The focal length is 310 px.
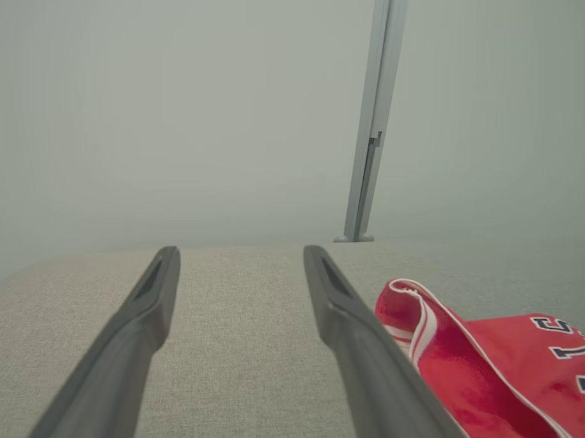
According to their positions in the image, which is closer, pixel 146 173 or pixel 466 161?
pixel 146 173

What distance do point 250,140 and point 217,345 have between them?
52.5 centimetres

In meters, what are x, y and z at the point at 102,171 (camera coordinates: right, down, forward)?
(-0.436, -0.112, 0.665)

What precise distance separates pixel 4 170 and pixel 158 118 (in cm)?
37.5

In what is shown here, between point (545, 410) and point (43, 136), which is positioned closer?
point (545, 410)

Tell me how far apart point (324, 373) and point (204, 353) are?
4.28 inches

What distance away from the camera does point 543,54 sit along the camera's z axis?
78.4 cm

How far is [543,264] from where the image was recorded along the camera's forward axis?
50.5cm

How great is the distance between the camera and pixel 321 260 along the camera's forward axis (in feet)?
0.329

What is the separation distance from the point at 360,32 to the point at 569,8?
0.484 meters

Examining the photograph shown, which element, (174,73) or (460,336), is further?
(174,73)

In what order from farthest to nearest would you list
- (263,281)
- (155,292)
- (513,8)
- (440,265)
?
(513,8)
(440,265)
(263,281)
(155,292)

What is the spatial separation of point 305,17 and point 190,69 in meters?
0.258

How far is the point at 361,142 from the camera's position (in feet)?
2.554

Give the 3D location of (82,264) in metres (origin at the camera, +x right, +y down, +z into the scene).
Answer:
(-0.311, 0.067, 0.419)

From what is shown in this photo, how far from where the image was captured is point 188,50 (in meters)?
0.624

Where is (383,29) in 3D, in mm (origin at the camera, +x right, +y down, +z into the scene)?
(190, -402, 698)

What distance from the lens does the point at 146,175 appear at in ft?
2.263

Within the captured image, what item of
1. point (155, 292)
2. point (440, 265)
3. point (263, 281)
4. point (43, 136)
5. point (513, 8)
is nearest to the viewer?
point (155, 292)

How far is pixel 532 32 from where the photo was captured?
0.760 m

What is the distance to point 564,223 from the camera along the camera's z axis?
38.77 inches

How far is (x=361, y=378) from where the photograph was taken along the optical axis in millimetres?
67

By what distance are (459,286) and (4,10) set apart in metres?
0.905
